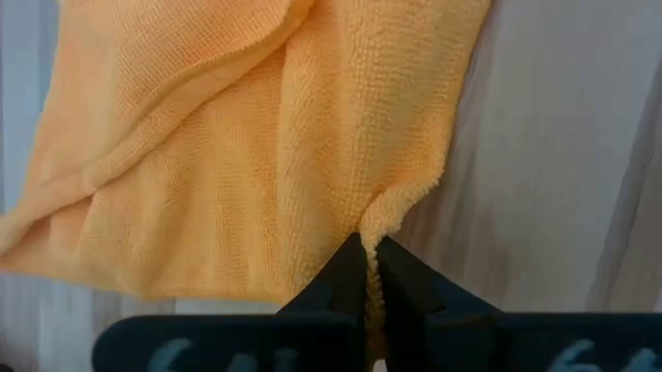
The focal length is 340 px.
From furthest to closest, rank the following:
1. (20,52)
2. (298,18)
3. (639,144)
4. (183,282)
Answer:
1. (20,52)
2. (183,282)
3. (298,18)
4. (639,144)

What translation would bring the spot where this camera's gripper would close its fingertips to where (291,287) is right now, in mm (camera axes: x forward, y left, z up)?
(17, 26, -18)

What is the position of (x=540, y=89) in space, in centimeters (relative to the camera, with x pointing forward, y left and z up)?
(10.8, -6.7, 3.3)

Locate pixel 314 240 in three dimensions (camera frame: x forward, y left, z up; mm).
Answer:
(123, 7, -19)

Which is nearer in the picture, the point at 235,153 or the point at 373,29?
the point at 373,29

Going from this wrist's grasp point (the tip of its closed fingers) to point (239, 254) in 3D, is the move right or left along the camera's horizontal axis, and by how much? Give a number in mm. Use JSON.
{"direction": "left", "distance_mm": 53}

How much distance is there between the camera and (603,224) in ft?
0.34

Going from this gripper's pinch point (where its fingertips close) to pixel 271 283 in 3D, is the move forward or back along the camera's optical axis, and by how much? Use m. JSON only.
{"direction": "forward", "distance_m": 0.035}

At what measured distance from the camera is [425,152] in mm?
121

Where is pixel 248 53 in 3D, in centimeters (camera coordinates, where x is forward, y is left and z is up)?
(13.7, 3.5, 5.6)

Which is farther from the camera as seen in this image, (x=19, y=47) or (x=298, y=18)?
(x=19, y=47)

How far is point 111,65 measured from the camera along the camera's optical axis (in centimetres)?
14.9

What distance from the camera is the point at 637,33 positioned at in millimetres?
97

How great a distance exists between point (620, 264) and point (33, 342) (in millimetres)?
373

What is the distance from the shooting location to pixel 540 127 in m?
0.11

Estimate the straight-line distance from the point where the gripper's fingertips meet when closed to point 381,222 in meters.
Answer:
0.01

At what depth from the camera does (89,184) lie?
0.17 metres

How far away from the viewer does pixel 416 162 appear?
0.401 ft

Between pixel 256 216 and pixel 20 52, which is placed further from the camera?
pixel 20 52

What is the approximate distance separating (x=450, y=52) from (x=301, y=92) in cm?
5.5

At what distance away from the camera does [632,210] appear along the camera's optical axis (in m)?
0.10

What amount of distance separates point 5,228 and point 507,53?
0.891 feet

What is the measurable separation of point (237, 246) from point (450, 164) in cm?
9.8

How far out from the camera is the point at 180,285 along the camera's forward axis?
0.17 meters

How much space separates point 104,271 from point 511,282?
198mm

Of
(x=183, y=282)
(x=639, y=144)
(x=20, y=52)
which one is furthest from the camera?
(x=20, y=52)

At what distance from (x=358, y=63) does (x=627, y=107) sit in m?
0.08
